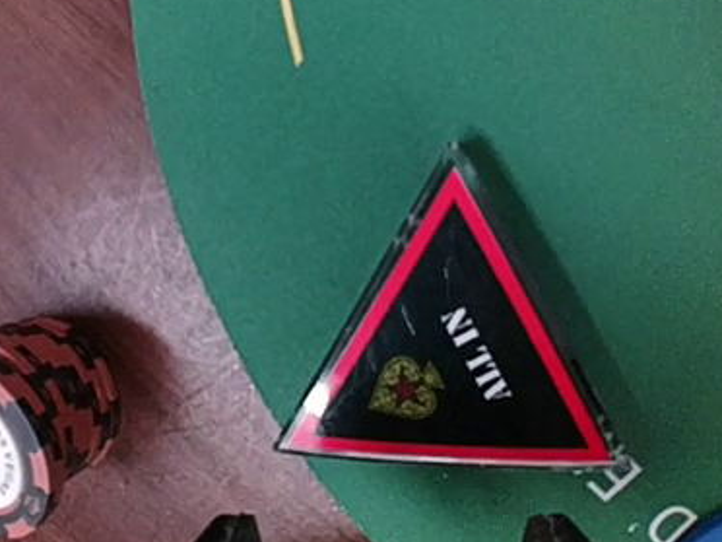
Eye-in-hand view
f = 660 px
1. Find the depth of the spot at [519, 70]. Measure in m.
0.117 m
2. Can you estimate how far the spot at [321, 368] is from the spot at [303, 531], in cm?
4.5 cm
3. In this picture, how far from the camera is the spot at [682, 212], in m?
0.114 m
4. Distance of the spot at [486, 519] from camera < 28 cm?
yes
